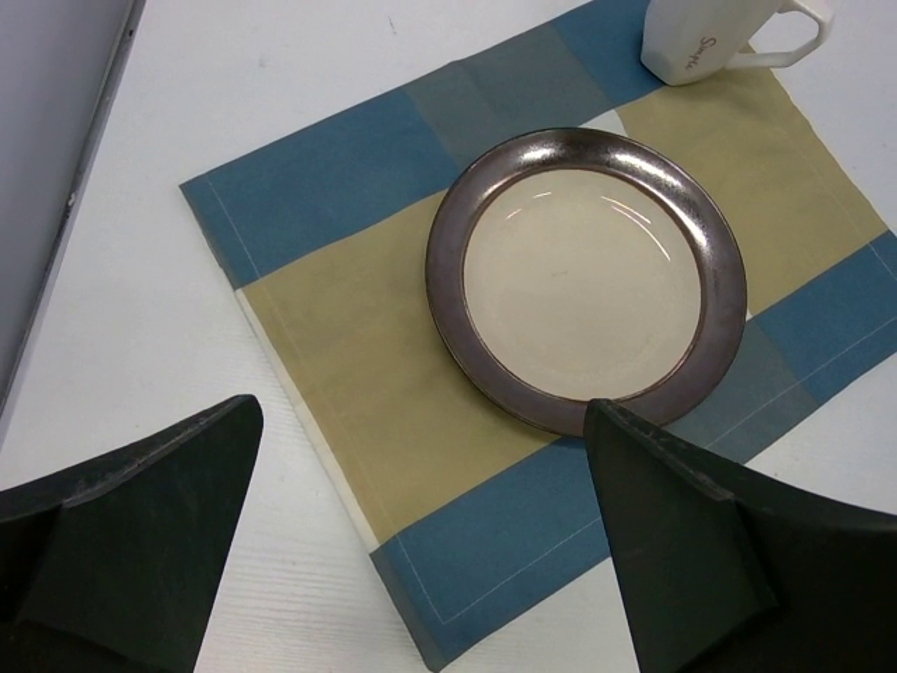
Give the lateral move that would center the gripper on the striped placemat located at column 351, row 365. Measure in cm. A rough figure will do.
Left by 6 centimeters.

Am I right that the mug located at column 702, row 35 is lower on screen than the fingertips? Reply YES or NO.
NO.

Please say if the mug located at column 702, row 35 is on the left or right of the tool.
Right.

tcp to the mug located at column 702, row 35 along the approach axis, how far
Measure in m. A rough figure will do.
Around 0.33 meters.

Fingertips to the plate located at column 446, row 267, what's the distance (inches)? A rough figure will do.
Around 9 inches.

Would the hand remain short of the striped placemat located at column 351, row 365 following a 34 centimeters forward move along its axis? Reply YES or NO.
NO.

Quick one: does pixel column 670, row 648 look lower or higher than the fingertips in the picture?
Lower.

